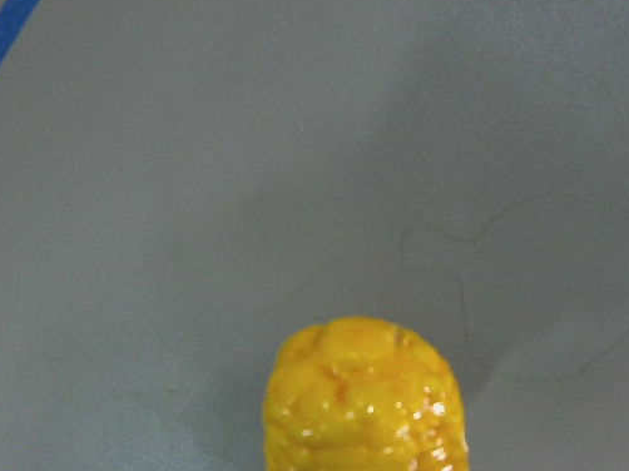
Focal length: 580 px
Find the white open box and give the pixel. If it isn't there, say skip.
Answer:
skip
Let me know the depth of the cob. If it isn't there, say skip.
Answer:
approx. 126 mm
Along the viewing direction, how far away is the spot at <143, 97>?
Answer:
approx. 200 mm
